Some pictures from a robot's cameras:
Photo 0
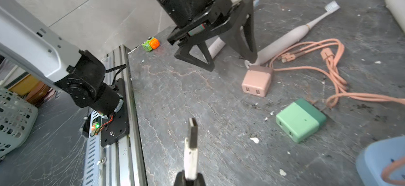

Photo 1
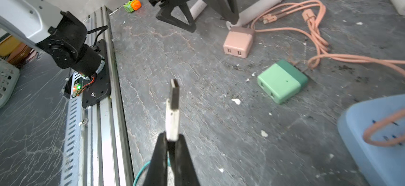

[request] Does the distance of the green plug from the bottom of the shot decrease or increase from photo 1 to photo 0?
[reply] decrease
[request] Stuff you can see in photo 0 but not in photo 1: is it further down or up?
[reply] up
